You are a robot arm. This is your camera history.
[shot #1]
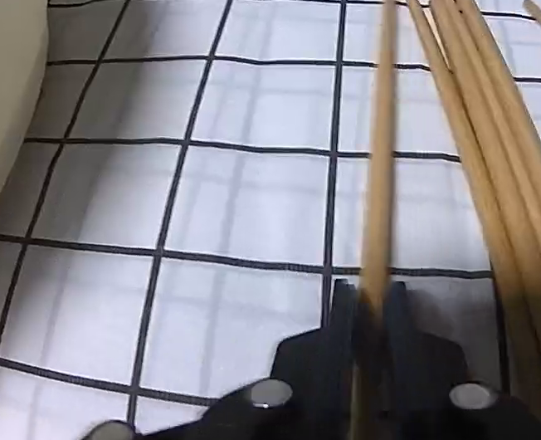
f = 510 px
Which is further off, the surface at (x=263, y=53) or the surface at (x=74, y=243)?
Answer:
surface at (x=263, y=53)
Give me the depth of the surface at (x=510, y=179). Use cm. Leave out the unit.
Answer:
14.2
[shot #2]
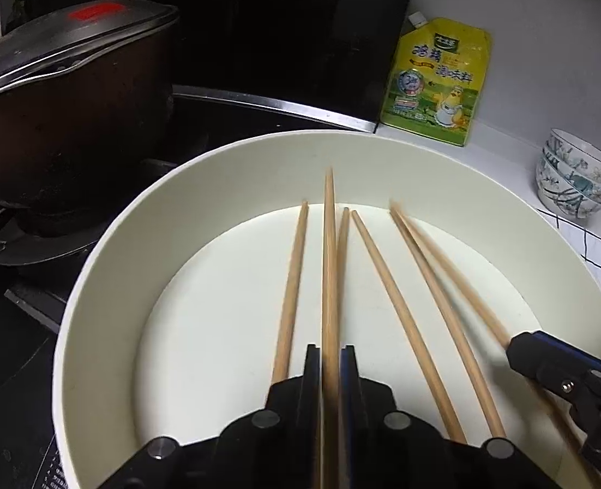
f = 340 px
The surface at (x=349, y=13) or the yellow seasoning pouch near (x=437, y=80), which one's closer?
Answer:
surface at (x=349, y=13)
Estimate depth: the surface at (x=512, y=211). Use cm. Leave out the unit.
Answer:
20.4
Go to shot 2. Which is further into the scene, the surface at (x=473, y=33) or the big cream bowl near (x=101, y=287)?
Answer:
surface at (x=473, y=33)
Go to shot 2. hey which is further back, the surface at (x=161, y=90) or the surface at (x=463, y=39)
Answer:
surface at (x=463, y=39)
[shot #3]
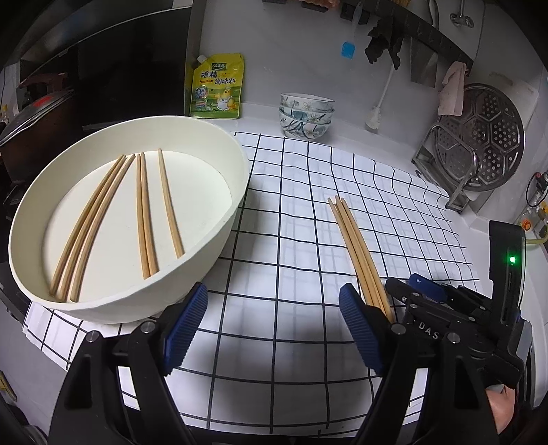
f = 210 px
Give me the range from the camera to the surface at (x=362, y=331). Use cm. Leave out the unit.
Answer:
8.0
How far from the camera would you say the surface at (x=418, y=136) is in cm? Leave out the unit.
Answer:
50.2
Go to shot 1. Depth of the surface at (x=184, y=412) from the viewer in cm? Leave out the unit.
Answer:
12.1
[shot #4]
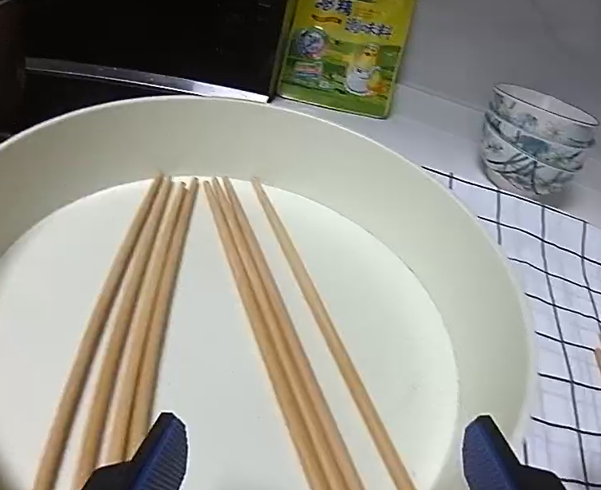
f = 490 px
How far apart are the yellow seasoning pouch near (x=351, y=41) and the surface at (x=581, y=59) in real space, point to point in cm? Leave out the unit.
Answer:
27.4
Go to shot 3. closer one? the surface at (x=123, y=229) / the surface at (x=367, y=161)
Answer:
surface at (x=123, y=229)
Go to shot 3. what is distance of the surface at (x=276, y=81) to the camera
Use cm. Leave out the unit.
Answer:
44.3
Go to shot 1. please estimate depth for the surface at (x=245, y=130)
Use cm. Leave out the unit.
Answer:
16.3
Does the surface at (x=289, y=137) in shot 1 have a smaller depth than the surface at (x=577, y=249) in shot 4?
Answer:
yes
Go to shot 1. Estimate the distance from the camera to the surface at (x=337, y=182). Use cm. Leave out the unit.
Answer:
15.1
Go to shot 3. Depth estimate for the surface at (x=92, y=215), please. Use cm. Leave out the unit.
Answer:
17.7
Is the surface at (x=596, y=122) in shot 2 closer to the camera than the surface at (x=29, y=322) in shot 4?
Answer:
no
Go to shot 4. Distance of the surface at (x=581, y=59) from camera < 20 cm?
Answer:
no
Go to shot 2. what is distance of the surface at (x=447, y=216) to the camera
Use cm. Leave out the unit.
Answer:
23.9
